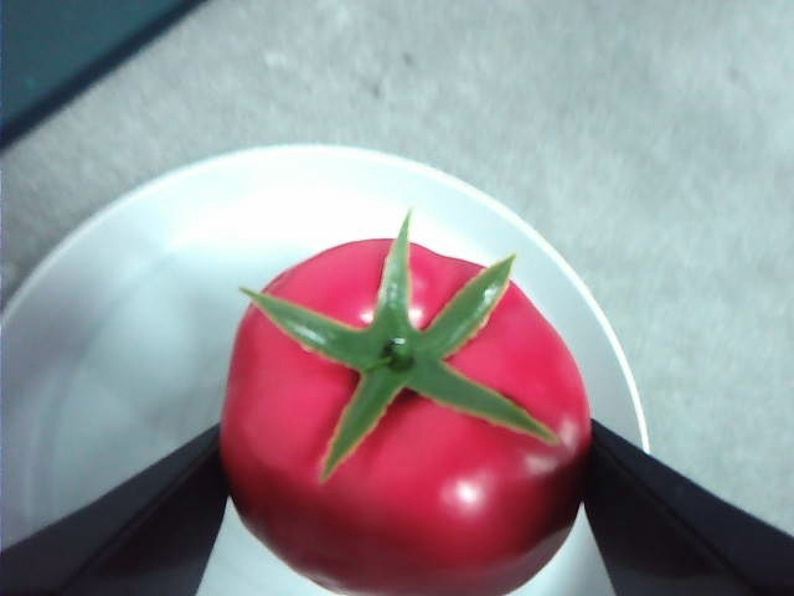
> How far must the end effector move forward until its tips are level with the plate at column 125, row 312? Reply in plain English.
To be level with the plate at column 125, row 312, the gripper must still advance 5.4cm.
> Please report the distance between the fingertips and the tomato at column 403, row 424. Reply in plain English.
The tomato at column 403, row 424 sits 3.4cm from the gripper's fingertips.
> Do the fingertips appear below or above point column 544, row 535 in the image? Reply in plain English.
In the image, the fingertips are above point column 544, row 535.
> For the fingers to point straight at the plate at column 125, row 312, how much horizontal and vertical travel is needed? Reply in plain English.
Relative to where the gripper currently aims, the plate at column 125, row 312 lies 8.6cm to the left and 0.7cm up.
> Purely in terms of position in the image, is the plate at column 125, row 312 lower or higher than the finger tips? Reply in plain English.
The plate at column 125, row 312 is higher in the image.
